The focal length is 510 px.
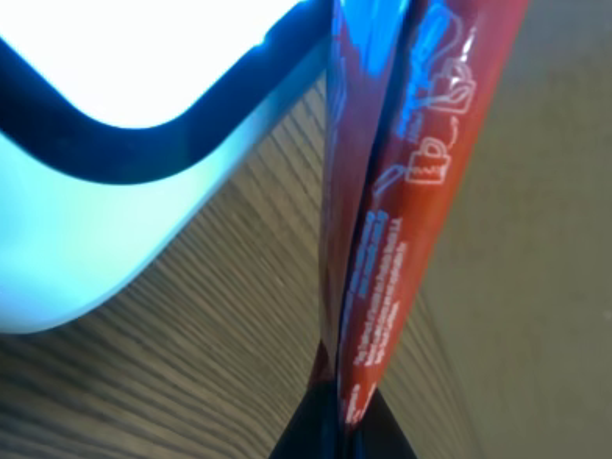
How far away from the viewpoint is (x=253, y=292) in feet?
0.588

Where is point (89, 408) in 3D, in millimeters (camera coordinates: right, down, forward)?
(-54, 45, 133)

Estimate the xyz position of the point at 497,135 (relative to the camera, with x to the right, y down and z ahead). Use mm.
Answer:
(84, -41, 214)

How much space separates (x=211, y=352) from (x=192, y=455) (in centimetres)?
3.3

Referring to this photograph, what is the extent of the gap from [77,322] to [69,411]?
0.022 meters

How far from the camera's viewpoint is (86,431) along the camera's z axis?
0.437ft

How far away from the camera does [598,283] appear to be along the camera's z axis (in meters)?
0.257

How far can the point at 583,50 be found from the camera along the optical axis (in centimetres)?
16.6

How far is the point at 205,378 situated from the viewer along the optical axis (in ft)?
0.542

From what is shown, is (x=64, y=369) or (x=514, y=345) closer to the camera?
(x=64, y=369)

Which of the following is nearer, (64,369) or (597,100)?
(64,369)

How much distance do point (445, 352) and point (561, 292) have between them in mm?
110

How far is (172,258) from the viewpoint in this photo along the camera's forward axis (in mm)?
148

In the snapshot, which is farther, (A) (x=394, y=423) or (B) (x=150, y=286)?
(B) (x=150, y=286)

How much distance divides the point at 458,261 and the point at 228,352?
17.3cm

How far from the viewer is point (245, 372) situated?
0.596 ft

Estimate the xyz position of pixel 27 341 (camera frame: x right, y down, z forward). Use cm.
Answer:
(-6.1, 2.5, 11.7)

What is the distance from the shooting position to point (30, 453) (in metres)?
0.122

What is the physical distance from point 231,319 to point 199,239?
0.106 feet

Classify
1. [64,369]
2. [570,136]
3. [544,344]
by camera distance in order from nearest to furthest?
[64,369] < [570,136] < [544,344]

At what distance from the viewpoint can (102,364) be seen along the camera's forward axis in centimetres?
13.4

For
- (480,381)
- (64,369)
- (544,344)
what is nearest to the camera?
(64,369)

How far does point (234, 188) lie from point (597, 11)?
129mm
